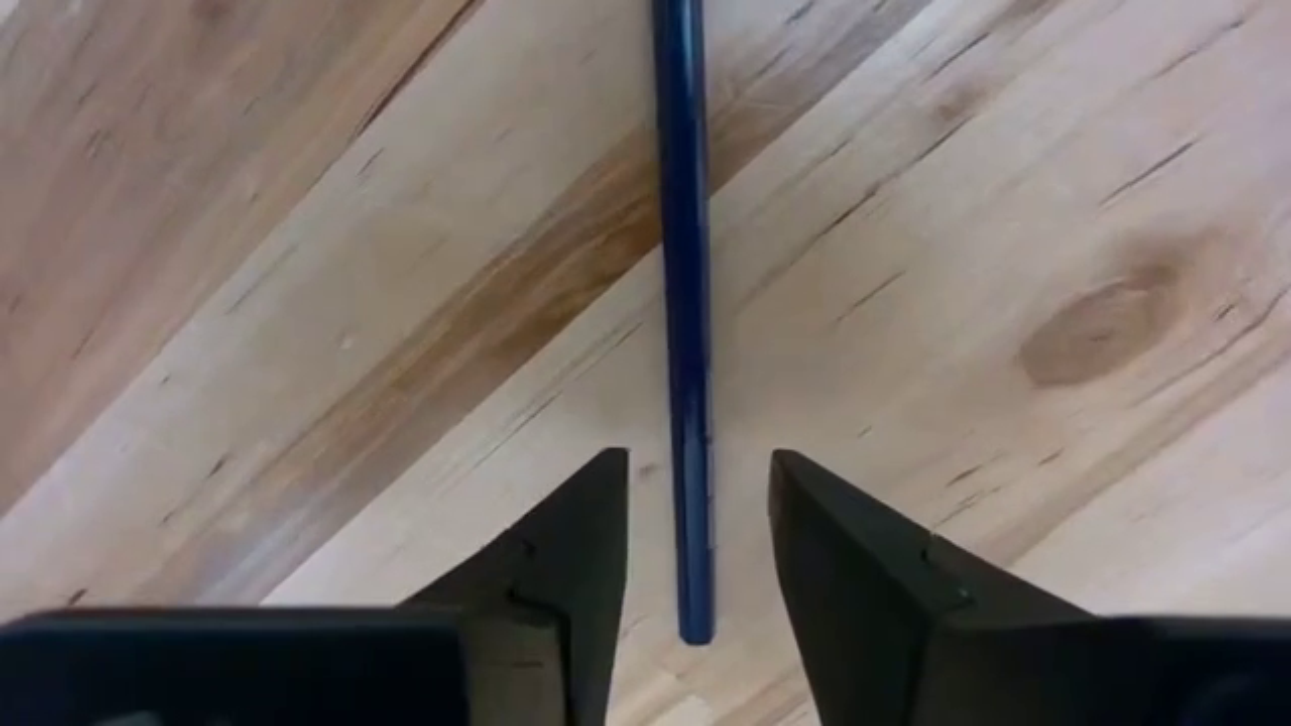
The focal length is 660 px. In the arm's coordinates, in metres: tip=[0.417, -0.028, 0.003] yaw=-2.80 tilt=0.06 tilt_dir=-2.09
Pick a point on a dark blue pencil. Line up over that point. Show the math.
Dark blue pencil: at (686, 303)
Spot straight below the gripper: (703, 459)
Gap right in the image ≈ -0.003 m
Gap up in the image ≈ 0.029 m
Image right, in the arm's axes = (cos(yaw), sin(yaw)) = (cos(-2.80), sin(-2.80)) = (-0.942, -0.335)
Image up, in the arm's axes = (-sin(yaw), cos(yaw)) = (0.335, -0.942)
Move = gap right × image right + gap up × image up = -0.003 × (-0.942, -0.335) + 0.029 × (0.335, -0.942) = (0.013, -0.026) m
Goal = tip + move = (0.417, -0.028) + (0.013, -0.026) = (0.430, -0.054) m
Distance to move = √(0.013² + (-0.026)²) = 0.029 m
Already lined up (within 0.02 m)? 0.029 ≥ 0.02, so no
